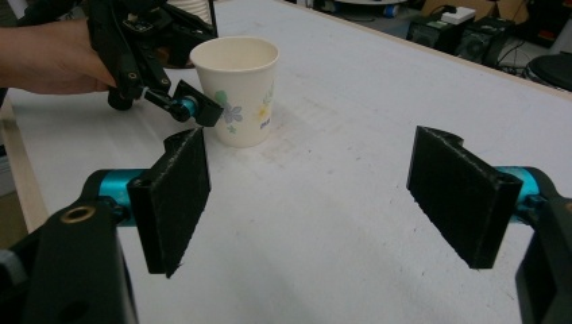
From the camera, how far is the point at (360, 177) (inches)? -> 9.8 inches
Distance of the point at (402, 85) from the lens (inches)? -> 14.6 inches
How much distance separates the camera from the point at (192, 41) (inches)? -> 10.9 inches
I want to know how far the point at (528, 177) is from the camera. Use inches. -> 3.2 inches
Measure the point at (50, 209) to the point at (130, 199), straight line. Use inches. -> 8.0 inches
